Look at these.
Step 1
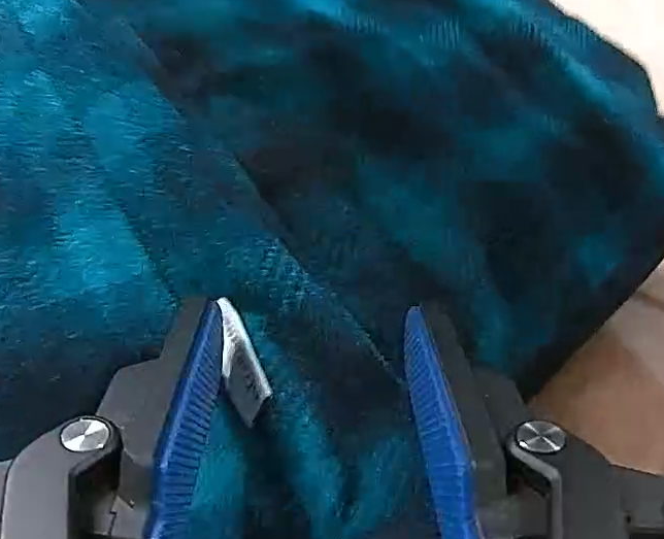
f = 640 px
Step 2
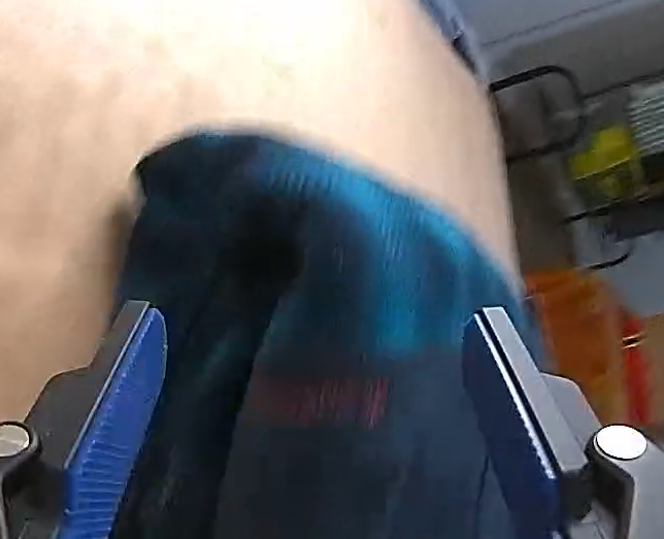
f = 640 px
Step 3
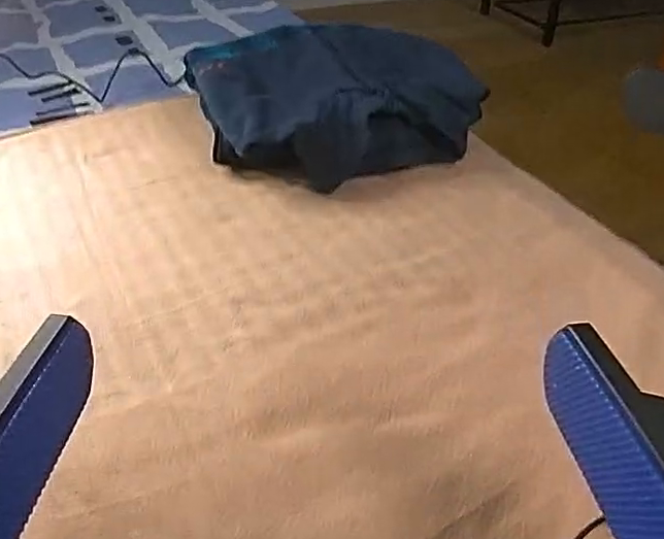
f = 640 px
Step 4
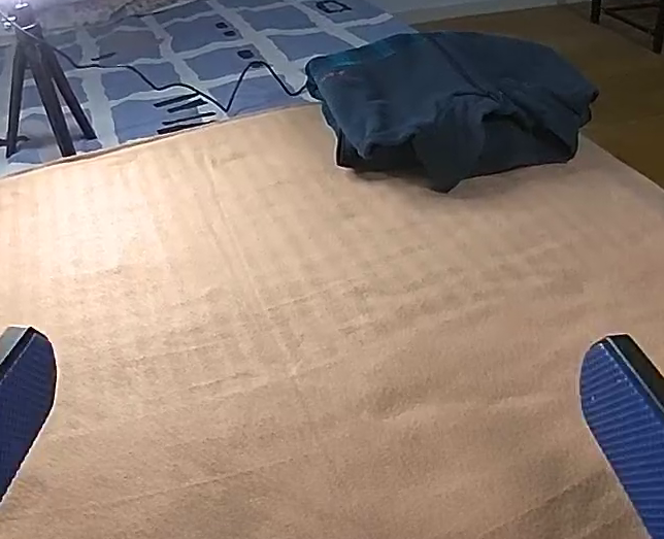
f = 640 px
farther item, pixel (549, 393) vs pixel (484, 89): Pixel (484, 89).
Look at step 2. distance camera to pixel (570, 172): 255.8 cm.
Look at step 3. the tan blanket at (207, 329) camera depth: 48.3 cm.
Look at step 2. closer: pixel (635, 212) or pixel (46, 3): Pixel (46, 3).
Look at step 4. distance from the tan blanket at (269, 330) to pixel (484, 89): 32.1 cm.
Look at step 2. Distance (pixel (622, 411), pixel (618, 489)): 222.3 cm.
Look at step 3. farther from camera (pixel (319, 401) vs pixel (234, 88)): Pixel (234, 88).
